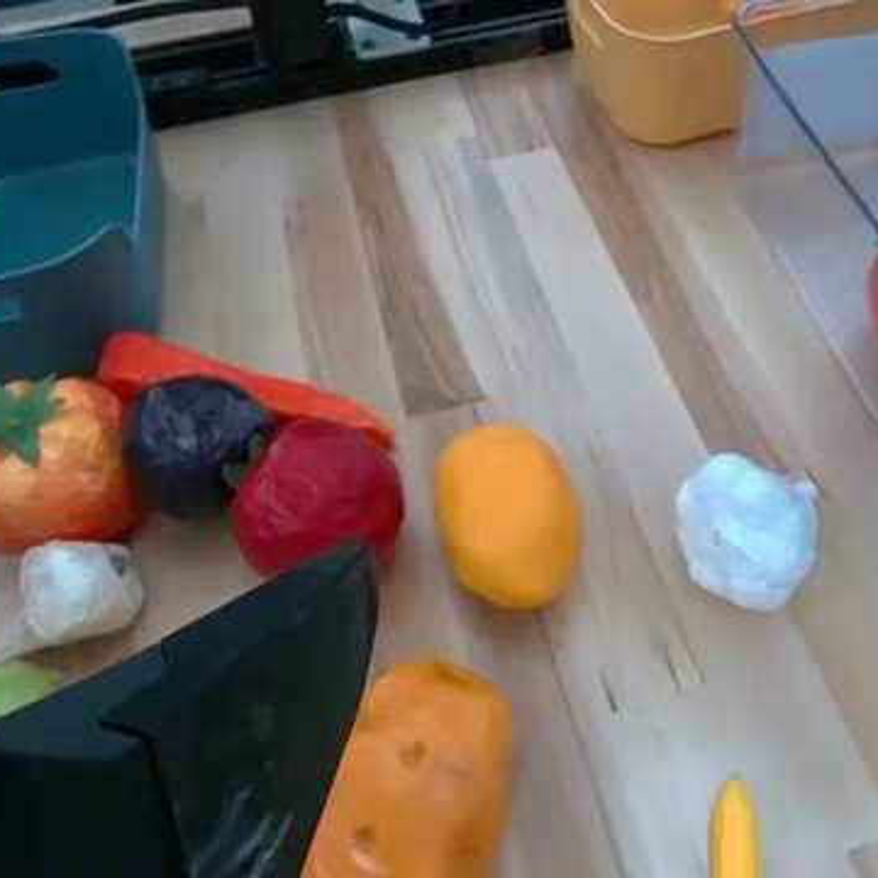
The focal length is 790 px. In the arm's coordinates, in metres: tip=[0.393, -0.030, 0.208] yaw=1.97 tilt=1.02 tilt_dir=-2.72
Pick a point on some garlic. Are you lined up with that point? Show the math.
Garlic: at (742, 513)
Going straight down, the gripper lands at: (615, 866)
Offset right in the image: about 0.052 m
Offset up in the image: about 0.111 m
Image right, in the arm's axes = (cos(yaw), sin(yaw)) = (cos(1.97), sin(1.97)) = (-0.389, 0.921)
Image up, in the arm's axes = (-sin(yaw), cos(yaw)) = (-0.921, -0.389)
Move = offset right * image right + offset up * image up = 0.052 * (-0.389, 0.921) + 0.111 * (-0.921, -0.389) = (-0.122, 0.005) m
Goal = tip + move = (0.393, -0.030) + (-0.122, 0.005) = (0.271, -0.025) m
Distance to move = sqrt((-0.122)^2 + 0.005^2) = 0.122 m
Lined up (within 0.02 m)? 0.122 >= 0.02, so no
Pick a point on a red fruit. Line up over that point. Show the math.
Red fruit: at (320, 498)
Going straight down, the gripper lands at: (615, 866)
Offset right in the image: about -0.106 m
Offset up in the image: about 0.113 m
Image right, in the arm's axes = (cos(yaw), sin(yaw)) = (cos(1.97), sin(1.97)) = (-0.389, 0.921)
Image up, in the arm's axes = (-sin(yaw), cos(yaw)) = (-0.921, -0.389)
Move = offset right * image right + offset up * image up = -0.106 * (-0.389, 0.921) + 0.113 * (-0.921, -0.389) = (-0.063, -0.142) m
Goal = tip + move = (0.393, -0.030) + (-0.063, -0.142) = (0.330, -0.172) m
Distance to move = sqrt((-0.063)^2 + (-0.142)^2) = 0.155 m
Already lined up (within 0.02 m)? 0.155 >= 0.02, so no
